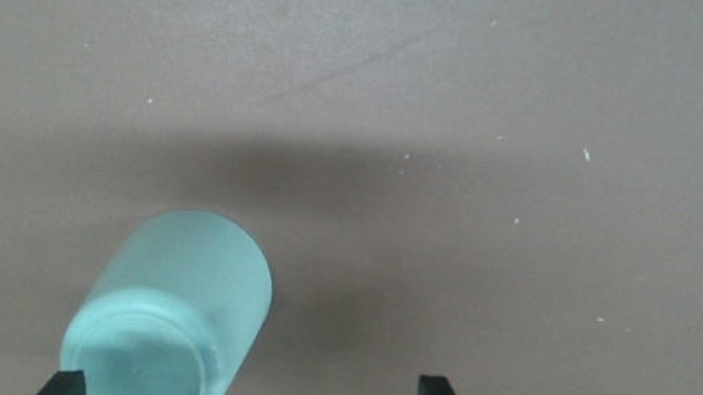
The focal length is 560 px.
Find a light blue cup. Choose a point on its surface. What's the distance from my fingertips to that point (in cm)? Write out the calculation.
Where the fingertips would meet: at (257, 388), depth ~ 16.4 cm
Light blue cup: at (160, 337), depth ~ 18.2 cm
Ahead = object depth - fingertip depth = 18.2 - 16.4 = 1.8 cm
Right of the fingertips ~ -3.2 cm
Down from the fingertips ~ -1.0 cm
Distance = sqrt(ahead**2 + right**2 + down**2) = sqrt(1.8**2 + (-3.2)**2 + (-1.0)**2) = 3.8 cm
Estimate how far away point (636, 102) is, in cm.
24.7
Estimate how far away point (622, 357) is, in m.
0.268
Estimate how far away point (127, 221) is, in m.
0.263
